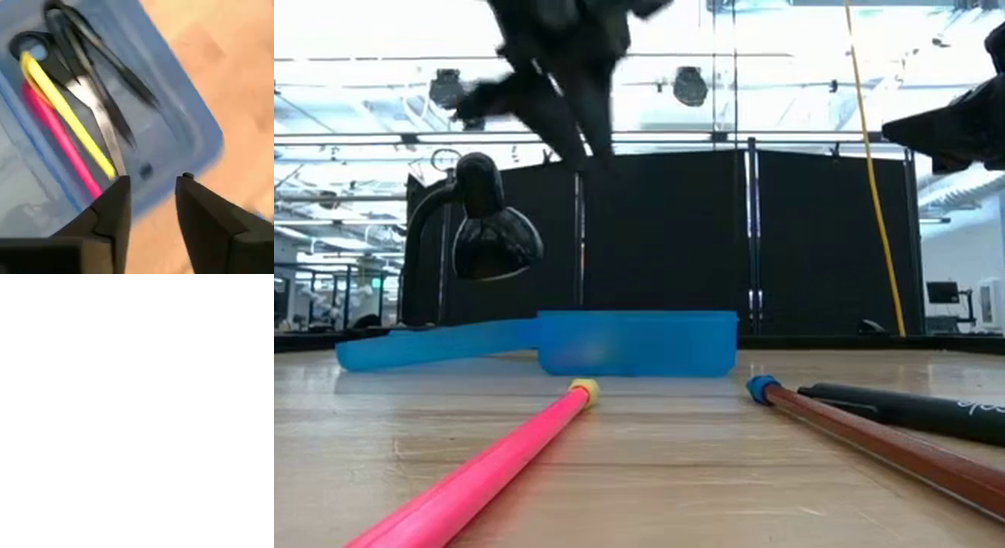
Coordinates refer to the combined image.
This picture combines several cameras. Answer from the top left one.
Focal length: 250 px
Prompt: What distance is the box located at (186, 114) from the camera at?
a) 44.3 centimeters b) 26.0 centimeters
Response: b

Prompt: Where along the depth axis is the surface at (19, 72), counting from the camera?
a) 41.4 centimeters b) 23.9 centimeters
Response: b

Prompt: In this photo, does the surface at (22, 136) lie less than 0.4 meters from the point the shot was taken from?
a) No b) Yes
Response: b

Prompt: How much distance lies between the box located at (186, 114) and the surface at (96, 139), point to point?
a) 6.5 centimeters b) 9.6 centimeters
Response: b

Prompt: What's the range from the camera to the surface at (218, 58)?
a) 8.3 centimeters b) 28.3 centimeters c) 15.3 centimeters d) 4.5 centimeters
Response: b

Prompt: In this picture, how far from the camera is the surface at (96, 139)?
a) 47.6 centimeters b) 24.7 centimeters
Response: b

